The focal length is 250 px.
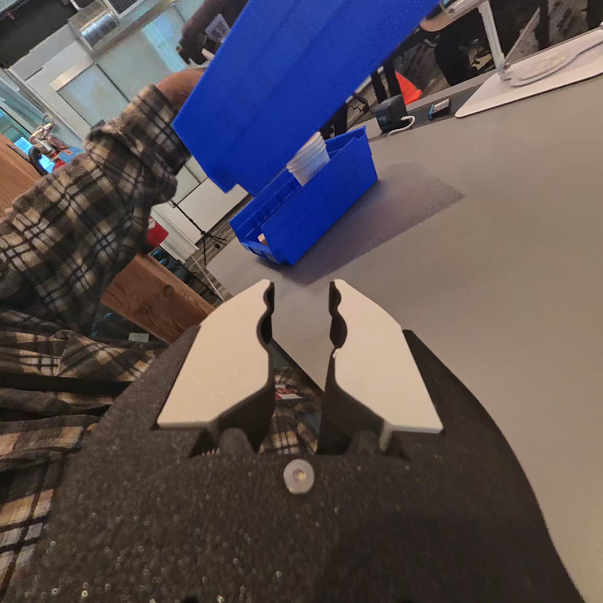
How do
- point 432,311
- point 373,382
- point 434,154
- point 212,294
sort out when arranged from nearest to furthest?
point 373,382
point 432,311
point 434,154
point 212,294

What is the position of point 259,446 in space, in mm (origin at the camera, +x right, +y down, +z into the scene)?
(-51, 176, 307)

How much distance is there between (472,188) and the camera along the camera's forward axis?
34.7 centimetres

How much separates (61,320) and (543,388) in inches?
20.70

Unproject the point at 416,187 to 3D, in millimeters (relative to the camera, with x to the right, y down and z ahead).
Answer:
(195, -192, 427)

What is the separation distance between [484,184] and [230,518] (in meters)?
0.437

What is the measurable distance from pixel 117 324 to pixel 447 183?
2.060 metres

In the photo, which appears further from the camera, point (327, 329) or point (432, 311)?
point (327, 329)

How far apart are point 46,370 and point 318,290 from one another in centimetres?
32.6

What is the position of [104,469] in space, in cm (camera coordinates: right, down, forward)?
(-4.1, 3.5, 5.3)

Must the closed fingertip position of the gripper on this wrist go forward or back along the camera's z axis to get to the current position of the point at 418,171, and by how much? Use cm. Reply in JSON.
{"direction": "forward", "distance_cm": 31.6}

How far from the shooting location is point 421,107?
0.671 meters

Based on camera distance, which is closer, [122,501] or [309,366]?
[122,501]

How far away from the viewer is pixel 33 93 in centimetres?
332.6

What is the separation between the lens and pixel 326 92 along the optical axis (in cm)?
22.6

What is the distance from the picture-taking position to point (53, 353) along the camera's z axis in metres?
0.270

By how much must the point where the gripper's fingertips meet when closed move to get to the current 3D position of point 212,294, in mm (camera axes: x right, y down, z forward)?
(-945, -66, 2541)

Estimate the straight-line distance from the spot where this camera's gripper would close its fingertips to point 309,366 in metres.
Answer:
0.185

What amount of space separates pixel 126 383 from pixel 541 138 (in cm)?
59.7

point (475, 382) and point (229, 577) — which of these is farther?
point (475, 382)

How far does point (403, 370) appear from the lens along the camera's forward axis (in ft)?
0.254

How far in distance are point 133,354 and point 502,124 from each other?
25.42 inches

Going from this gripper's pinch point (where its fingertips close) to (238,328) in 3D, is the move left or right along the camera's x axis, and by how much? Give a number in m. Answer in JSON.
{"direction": "left", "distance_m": 0.023}

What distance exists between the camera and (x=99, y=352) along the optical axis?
289 mm

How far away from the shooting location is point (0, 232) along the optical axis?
26.9 centimetres

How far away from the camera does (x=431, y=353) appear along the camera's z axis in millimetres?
83

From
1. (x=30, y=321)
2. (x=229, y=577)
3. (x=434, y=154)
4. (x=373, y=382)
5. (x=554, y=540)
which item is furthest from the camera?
(x=434, y=154)
